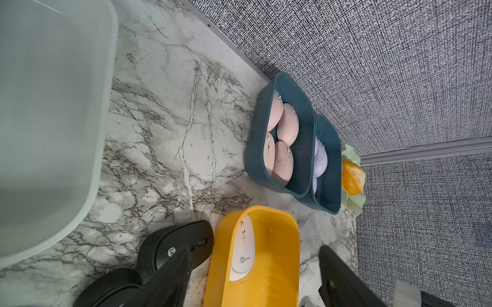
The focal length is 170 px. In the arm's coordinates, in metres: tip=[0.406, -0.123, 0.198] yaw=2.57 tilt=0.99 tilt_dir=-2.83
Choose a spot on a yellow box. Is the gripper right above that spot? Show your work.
Yellow box: at (269, 287)
Spot straight below the gripper: (153, 223)
Error right in the picture: about 0.211 m
Error up in the picture: about -0.123 m
Picture right, in the arm's axes = (cos(yaw), sin(yaw)) = (cos(2.57), sin(2.57)) = (-0.841, 0.541)
Picture up, in the arm's axes = (-sin(yaw), cos(yaw)) = (-0.541, -0.841)
Move = error right * picture right + error up * picture up = 0.211 * (-0.841, 0.541) + (-0.123) * (-0.541, -0.841) = (-0.111, 0.218) m
New position = tip + move = (0.406, -0.123) + (-0.111, 0.218) = (0.295, 0.095) m
Distance to move = sqrt((-0.111)^2 + 0.218^2) = 0.245 m
Lined up (within 0.02 m)? 0.245 >= 0.02, so no
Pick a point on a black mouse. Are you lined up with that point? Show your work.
Black mouse: at (192, 234)
Spot straight below the gripper: (153, 223)
Error right in the picture: about 0.042 m
Error up in the picture: about -0.015 m
Picture right, in the arm's axes = (cos(yaw), sin(yaw)) = (cos(2.57), sin(2.57)) = (-0.841, 0.541)
Picture up, in the arm's axes = (-sin(yaw), cos(yaw)) = (-0.541, -0.841)
Move = error right * picture right + error up * picture up = 0.042 * (-0.841, 0.541) + (-0.015) * (-0.541, -0.841) = (-0.027, 0.035) m
New position = tip + move = (0.406, -0.123) + (-0.027, 0.035) = (0.379, -0.088) m
Distance to move = sqrt((-0.027)^2 + 0.035^2) = 0.044 m
Lined up (within 0.02 m)? 0.044 >= 0.02, so no
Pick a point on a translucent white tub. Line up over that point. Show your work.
Translucent white tub: at (59, 36)
Spot straight below the gripper: (153, 223)
Error right in the picture: about -0.116 m
Error up in the picture: about 0.192 m
Picture right, in the arm's axes = (cos(yaw), sin(yaw)) = (cos(2.57), sin(2.57)) = (-0.841, 0.541)
Picture up, in the arm's axes = (-sin(yaw), cos(yaw)) = (-0.541, -0.841)
Move = error right * picture right + error up * picture up = -0.116 * (-0.841, 0.541) + 0.192 * (-0.541, -0.841) = (-0.006, -0.224) m
New position = tip + move = (0.406, -0.123) + (-0.006, -0.224) = (0.400, -0.347) m
Distance to move = sqrt((-0.006)^2 + (-0.224)^2) = 0.224 m
Already lined up (within 0.02 m)? 0.224 >= 0.02, so no
